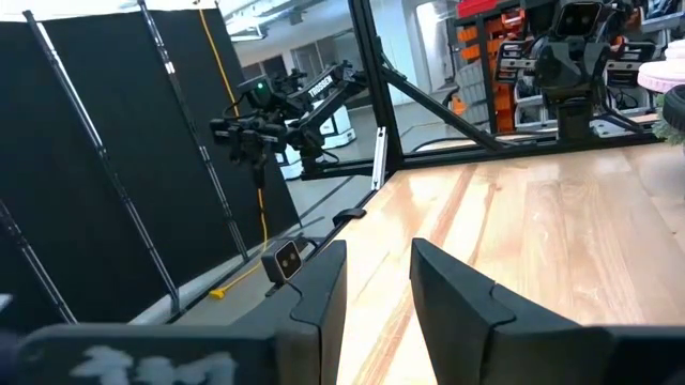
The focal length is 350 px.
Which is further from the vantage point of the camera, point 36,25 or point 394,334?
point 36,25

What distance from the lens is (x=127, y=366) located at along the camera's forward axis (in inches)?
1.41

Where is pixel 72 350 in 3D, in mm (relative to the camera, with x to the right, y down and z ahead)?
(-28, 16, 35)

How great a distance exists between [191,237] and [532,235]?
225.0 cm

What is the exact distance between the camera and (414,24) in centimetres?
479.0

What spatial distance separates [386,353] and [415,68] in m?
5.148

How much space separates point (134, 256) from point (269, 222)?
0.957 meters

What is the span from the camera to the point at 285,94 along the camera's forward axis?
0.865m

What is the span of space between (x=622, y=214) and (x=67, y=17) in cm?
245.1

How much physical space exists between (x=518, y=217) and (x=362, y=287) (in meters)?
0.238

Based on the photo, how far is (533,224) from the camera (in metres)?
0.447

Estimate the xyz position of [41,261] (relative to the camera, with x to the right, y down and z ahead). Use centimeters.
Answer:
(-153.1, 33.1, 172.4)

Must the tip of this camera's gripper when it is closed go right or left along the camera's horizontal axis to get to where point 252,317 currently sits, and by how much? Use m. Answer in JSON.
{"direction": "left", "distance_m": 0.026}

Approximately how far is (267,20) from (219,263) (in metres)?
3.481

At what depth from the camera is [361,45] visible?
2.379 feet

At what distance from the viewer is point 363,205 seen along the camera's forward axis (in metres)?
0.664

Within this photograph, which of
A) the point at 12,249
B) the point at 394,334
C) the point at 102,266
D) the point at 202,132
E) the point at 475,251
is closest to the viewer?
the point at 394,334

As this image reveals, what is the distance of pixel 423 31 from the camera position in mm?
4786

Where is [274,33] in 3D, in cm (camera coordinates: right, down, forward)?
(-93.0, -215.8, 457.2)

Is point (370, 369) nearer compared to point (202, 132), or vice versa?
point (370, 369)

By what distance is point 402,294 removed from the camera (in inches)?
15.27

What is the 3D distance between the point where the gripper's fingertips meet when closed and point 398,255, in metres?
0.367

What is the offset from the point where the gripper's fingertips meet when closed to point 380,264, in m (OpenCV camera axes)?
(0.037, 0.072, 0.346)

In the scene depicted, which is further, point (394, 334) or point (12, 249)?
point (12, 249)

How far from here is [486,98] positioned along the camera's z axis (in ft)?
8.348

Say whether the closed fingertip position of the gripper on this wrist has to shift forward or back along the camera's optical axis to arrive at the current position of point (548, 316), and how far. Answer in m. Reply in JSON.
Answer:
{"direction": "back", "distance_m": 0.050}

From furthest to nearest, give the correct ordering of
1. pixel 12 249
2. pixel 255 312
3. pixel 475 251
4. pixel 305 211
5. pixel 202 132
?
pixel 305 211
pixel 202 132
pixel 12 249
pixel 475 251
pixel 255 312
